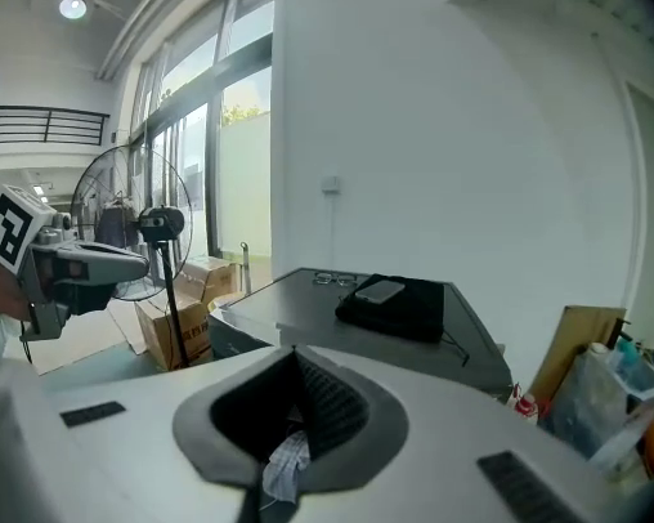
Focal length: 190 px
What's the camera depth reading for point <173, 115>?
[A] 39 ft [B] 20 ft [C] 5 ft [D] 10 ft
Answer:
C
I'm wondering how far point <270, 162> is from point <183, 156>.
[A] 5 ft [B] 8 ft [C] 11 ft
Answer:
A
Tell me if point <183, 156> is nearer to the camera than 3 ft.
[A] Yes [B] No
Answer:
B
